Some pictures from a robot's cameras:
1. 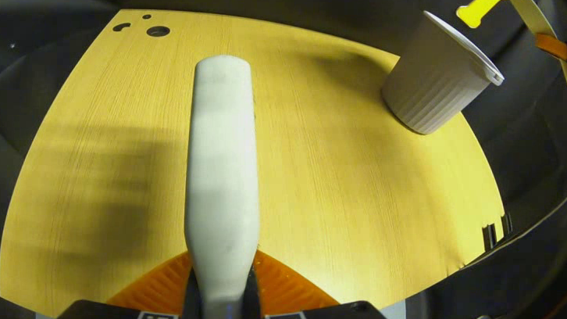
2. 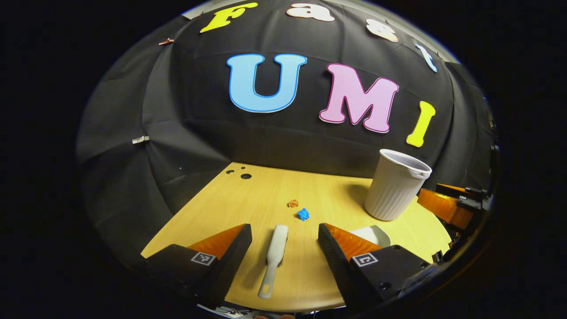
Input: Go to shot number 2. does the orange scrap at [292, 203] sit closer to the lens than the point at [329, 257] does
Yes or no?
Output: no
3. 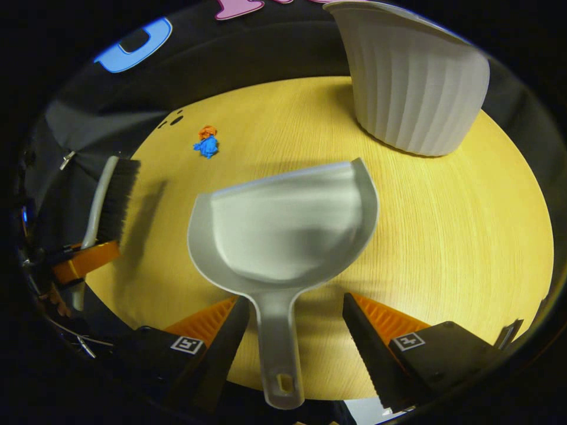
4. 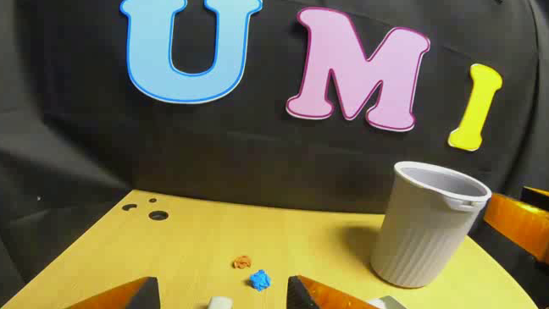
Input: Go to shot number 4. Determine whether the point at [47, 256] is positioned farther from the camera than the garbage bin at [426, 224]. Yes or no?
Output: yes
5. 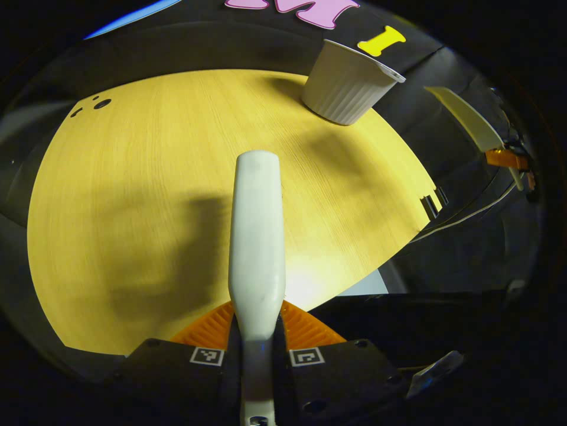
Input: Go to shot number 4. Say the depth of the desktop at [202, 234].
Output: Around 53.1 cm.
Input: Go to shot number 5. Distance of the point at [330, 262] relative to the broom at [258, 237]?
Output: That's roughly 19.2 cm.
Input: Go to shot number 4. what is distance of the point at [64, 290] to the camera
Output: About 27.7 cm from the camera.
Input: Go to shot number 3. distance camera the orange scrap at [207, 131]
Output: Roughly 31.2 cm.
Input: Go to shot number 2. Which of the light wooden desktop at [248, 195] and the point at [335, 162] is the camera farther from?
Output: The point at [335, 162] is farther.
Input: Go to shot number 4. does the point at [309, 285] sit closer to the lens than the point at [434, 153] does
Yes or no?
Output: yes
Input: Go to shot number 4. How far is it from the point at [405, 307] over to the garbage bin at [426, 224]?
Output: roughly 15.6 cm
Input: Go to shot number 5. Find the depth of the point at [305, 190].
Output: Somewhere near 30.7 cm.
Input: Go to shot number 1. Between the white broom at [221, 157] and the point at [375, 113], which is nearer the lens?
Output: The white broom at [221, 157], it seems.
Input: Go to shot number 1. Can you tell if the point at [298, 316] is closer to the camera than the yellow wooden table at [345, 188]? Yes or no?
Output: yes
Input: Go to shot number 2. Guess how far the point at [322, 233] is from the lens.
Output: 13.0 cm or so.
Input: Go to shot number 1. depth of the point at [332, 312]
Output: Close to 7.9 cm.
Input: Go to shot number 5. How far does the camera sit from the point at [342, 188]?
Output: 33.8 cm.
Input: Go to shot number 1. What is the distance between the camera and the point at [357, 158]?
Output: The depth is 41.2 cm.
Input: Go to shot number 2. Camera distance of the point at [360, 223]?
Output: Somewhere near 35.5 cm.
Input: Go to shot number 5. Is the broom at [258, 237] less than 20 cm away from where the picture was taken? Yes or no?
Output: yes
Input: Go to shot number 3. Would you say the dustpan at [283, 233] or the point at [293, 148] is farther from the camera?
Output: the point at [293, 148]
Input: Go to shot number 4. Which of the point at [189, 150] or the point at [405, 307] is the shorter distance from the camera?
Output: The point at [405, 307] is closest.
